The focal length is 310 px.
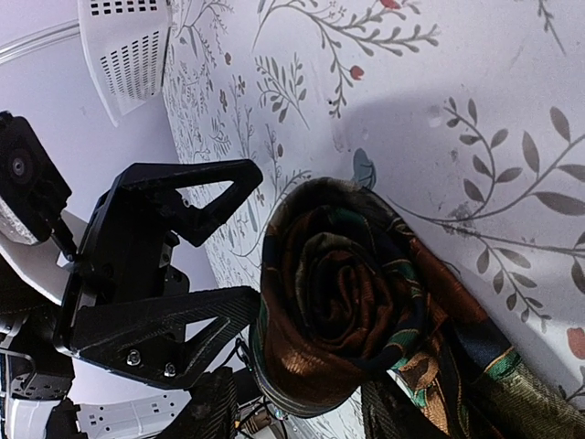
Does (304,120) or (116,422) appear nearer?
(304,120)

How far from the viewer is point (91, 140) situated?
545 millimetres

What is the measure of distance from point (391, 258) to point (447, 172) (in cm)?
3.4

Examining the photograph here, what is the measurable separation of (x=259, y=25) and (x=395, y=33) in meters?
0.09

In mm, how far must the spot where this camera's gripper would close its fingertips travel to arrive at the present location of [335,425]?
211

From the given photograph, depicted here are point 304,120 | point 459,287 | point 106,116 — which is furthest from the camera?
point 106,116

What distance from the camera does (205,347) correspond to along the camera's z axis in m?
0.12

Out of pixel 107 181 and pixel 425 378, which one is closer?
pixel 425 378

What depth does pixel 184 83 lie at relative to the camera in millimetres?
336

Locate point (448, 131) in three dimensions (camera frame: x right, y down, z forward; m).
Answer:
(0.039, -0.022, 0.070)

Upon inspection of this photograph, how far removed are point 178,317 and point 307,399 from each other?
0.05m

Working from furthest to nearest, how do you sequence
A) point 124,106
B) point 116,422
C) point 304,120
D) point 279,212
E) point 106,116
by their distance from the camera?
1. point 106,116
2. point 124,106
3. point 116,422
4. point 304,120
5. point 279,212

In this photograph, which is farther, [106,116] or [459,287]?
[106,116]

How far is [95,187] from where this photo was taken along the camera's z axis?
559 millimetres

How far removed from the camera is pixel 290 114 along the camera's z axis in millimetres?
139

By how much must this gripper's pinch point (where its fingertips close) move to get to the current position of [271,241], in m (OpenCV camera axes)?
(-0.009, -0.044, 0.008)

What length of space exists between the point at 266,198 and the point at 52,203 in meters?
0.13

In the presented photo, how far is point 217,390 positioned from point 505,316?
0.08 m

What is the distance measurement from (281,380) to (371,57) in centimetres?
10.1

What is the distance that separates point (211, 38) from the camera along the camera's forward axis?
0.20 metres

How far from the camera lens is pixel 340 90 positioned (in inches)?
4.02

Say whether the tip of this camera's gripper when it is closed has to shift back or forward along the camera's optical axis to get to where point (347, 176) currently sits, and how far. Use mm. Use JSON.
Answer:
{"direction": "forward", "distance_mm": 23}

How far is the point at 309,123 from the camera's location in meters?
0.13

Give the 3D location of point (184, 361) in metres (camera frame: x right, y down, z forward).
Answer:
(-0.051, 0.067, 0.129)

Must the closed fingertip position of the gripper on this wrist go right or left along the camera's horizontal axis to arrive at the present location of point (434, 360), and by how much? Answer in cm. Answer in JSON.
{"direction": "right", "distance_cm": 4.4}

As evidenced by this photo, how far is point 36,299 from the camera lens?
0.491 ft

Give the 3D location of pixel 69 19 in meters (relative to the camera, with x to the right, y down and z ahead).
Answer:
(-0.482, -0.423, 0.453)
